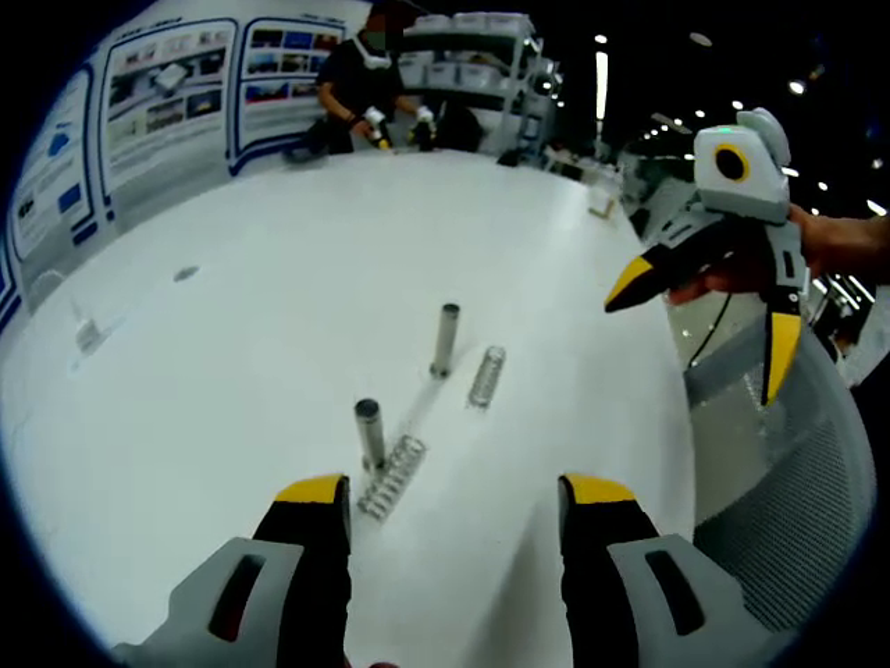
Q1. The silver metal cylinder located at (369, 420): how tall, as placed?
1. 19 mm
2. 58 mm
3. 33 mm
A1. 2

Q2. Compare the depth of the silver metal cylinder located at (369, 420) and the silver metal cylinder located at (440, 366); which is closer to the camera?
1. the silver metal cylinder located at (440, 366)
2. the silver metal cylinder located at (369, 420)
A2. 2

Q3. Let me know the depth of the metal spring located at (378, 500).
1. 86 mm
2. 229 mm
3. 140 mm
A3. 3

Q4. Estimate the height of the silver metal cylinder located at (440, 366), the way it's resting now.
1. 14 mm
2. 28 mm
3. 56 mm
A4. 3

